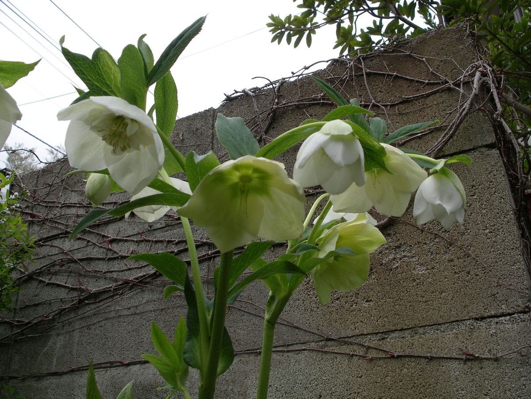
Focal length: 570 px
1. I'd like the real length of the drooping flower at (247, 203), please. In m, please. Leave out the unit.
0.066
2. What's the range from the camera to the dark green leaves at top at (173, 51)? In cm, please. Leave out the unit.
29.9
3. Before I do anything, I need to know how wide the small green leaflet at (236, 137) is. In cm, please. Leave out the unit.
1.7
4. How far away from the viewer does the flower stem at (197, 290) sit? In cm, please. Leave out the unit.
33.6
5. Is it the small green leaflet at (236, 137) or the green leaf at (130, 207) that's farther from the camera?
small green leaflet
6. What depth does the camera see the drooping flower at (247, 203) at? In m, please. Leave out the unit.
0.307
